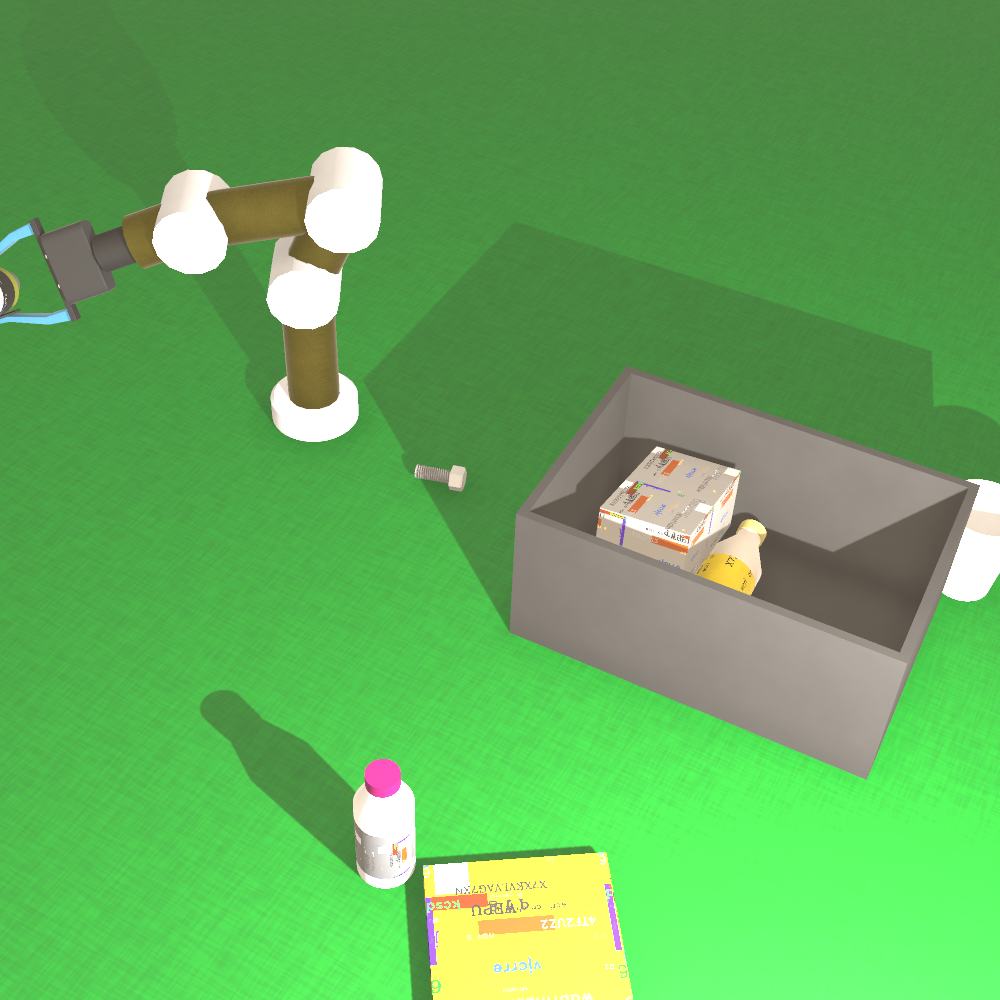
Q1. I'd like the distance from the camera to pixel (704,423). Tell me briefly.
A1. Its depth is about 5.0 feet.

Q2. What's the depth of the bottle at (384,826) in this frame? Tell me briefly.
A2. It's about 3.9 feet away.

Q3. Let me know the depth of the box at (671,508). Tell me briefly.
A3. The camera is 4.7 feet from the box at (671,508).

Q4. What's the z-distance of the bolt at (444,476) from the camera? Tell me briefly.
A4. Estimated at 5.3 feet.

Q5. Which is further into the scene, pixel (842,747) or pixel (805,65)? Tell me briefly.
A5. That's pixel (805,65).

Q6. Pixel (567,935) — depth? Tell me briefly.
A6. 4.0 feet or so.

